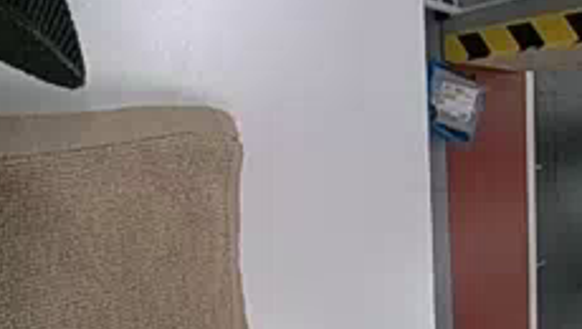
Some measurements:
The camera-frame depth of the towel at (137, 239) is 9.3 in.
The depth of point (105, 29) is 9.5 in.
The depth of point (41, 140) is 8.3 in.
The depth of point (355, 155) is 14.5 in.
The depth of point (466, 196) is 90.0 in.
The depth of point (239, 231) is 11.4 in.
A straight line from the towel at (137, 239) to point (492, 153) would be 96.0 in long.
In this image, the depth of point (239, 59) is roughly 11.7 in.
